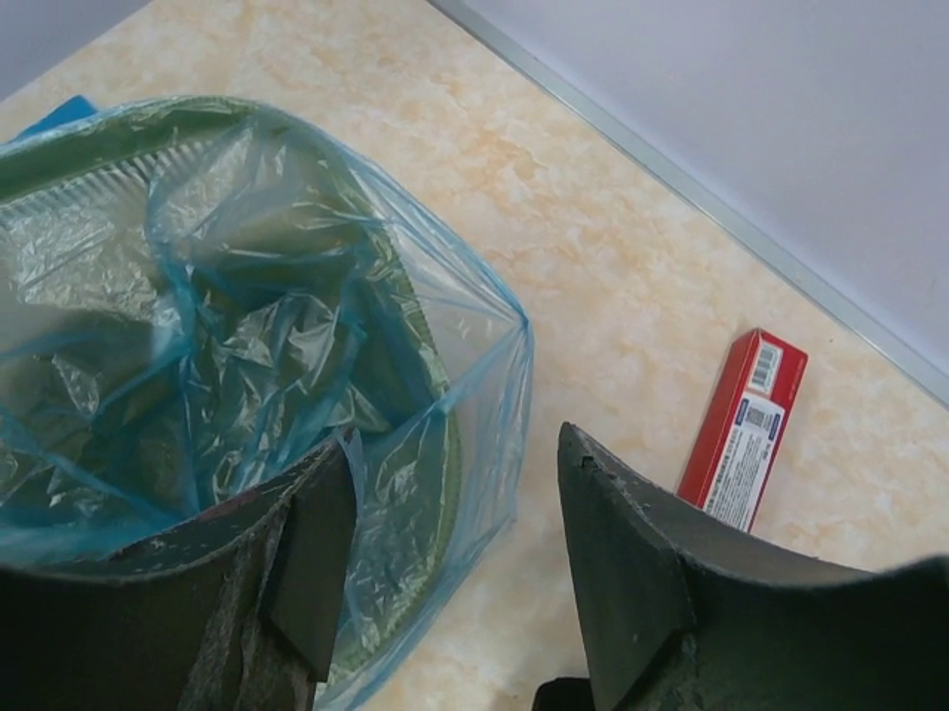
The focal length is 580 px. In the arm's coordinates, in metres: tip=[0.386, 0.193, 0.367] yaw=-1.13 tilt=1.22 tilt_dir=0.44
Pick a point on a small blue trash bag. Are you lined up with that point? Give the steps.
Small blue trash bag: pixel (226, 292)
Going straight down, the gripper lands at: (462, 470)
Error right in the picture ≈ -0.112 m
Error up in the picture ≈ 0.090 m
Picture right, in the arm's axes = (cos(yaw), sin(yaw)) = (cos(-1.13), sin(-1.13)) = (0.427, -0.904)
Picture up, in the arm's axes = (-sin(yaw), cos(yaw)) = (0.904, 0.427)
Move = error right × picture right + error up × picture up = -0.112 × (0.427, -0.904) + 0.090 × (0.904, 0.427) = (0.034, 0.140) m
Target = tip + move = (0.386, 0.193) + (0.034, 0.140) = (0.420, 0.333) m
Length of the move = √(0.034² + 0.140²) = 0.144 m
Lined up (within 0.02 m)? 0.144 ≥ 0.02, so no
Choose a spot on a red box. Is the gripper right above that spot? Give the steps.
Red box: pixel (759, 381)
Going straight down, the gripper lands at: (462, 470)
Error right in the picture ≈ 0.235 m
Error up in the picture ≈ 0.108 m
Picture right, in the arm's axes = (cos(yaw), sin(yaw)) = (cos(-1.13), sin(-1.13)) = (0.427, -0.904)
Picture up, in the arm's axes = (-sin(yaw), cos(yaw)) = (0.904, 0.427)
Move = error right × picture right + error up × picture up = 0.235 × (0.427, -0.904) + 0.108 × (0.904, 0.427) = (0.198, -0.166) m
Target = tip + move = (0.386, 0.193) + (0.198, -0.166) = (0.584, 0.027) m
Length of the move = √(0.198² + (-0.166)²) = 0.258 m
Lined up (within 0.02 m)? 0.258 ≥ 0.02, so no
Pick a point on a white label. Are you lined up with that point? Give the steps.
White label: pixel (743, 465)
Going straight down, the gripper lands at: (462, 470)
Error right in the picture ≈ 0.211 m
Error up in the picture ≈ 0.041 m
Picture right, in the arm's axes = (cos(yaw), sin(yaw)) = (cos(-1.13), sin(-1.13)) = (0.427, -0.904)
Picture up, in the arm's axes = (-sin(yaw), cos(yaw)) = (0.904, 0.427)
Move = error right × picture right + error up × picture up = 0.211 × (0.427, -0.904) + 0.041 × (0.904, 0.427) = (0.127, -0.173) m
Target = tip + move = (0.386, 0.193) + (0.127, -0.173) = (0.513, 0.020) m
Length of the move = √(0.127² + (-0.173)²) = 0.215 m
Lined up (within 0.02 m)? 0.215 ≥ 0.02, so no
